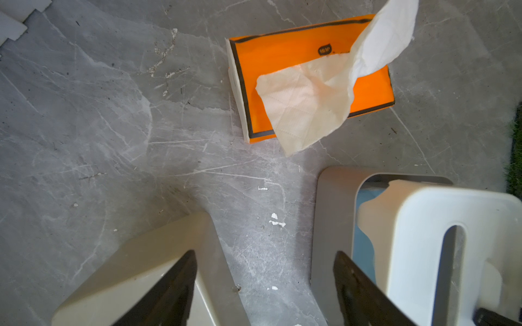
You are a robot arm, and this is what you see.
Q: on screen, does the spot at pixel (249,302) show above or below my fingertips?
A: below
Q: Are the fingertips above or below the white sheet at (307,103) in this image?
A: below
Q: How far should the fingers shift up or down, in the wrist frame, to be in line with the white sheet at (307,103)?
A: up: 0.061 metres
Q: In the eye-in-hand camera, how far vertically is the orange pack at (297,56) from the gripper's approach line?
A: up: 0.091 metres
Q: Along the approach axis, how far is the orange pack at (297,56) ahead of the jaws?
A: about 0.111 metres
